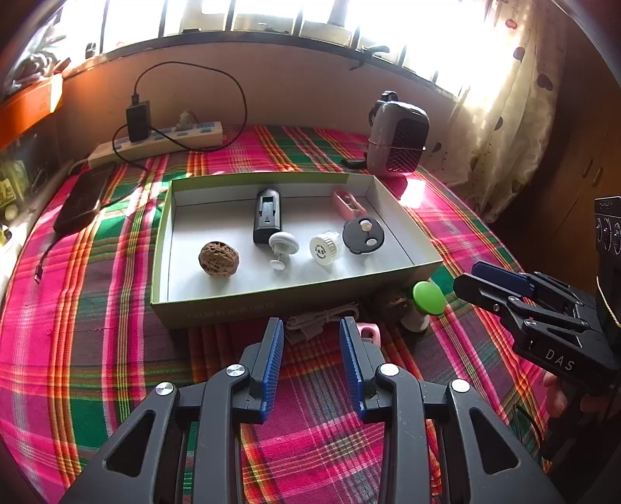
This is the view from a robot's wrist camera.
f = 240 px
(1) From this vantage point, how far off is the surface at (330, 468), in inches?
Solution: 4.2 inches
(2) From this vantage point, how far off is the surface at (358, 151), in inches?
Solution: 17.7 inches
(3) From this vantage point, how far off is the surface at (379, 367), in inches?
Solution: 3.1 inches
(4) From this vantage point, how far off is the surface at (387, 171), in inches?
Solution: 13.9 inches
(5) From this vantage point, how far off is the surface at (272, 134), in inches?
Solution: 16.8 inches
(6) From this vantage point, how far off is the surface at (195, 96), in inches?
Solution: 13.9 inches
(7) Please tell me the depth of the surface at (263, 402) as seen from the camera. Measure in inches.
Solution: 2.7 inches
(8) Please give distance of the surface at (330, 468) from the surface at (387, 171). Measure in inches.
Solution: 15.2 inches
